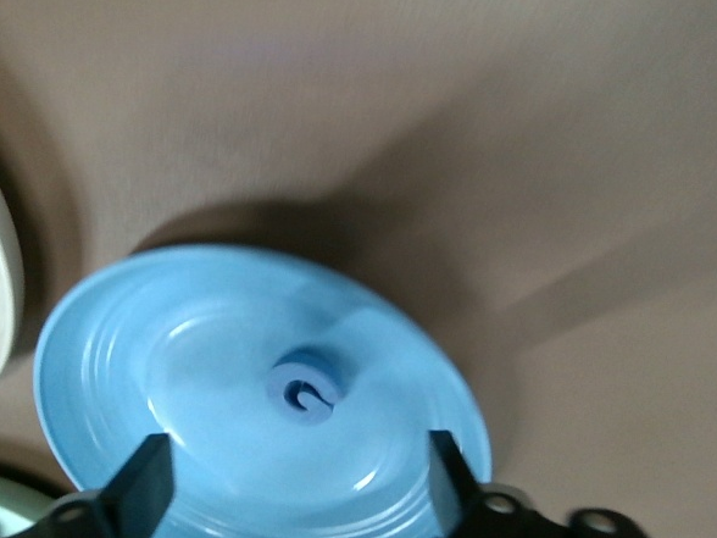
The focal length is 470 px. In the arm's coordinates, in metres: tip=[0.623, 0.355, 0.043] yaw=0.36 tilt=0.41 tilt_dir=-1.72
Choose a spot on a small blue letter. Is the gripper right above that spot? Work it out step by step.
Small blue letter: pixel (304, 388)
Going straight down, the gripper lands at: (320, 386)
Offset right in the picture ≈ -0.007 m
Offset up in the picture ≈ -0.003 m
Picture right, in the arm's axes = (cos(yaw), sin(yaw)) = (cos(0.36), sin(0.36)) = (0.936, 0.352)
Picture up, in the arm's axes = (-sin(yaw), cos(yaw)) = (-0.352, 0.936)
Move = offset right × picture right + offset up × picture up = -0.007 × (0.936, 0.352) + (-0.003) × (-0.352, 0.936) = (-0.005, -0.005) m
New position = tip + move = (0.623, 0.355) + (-0.005, -0.005) = (0.618, 0.350) m
Distance to move = √((-0.005)² + (-0.005)²) = 0.007 m
Lined up (within 0.02 m)? 0.007 < 0.02, so yes
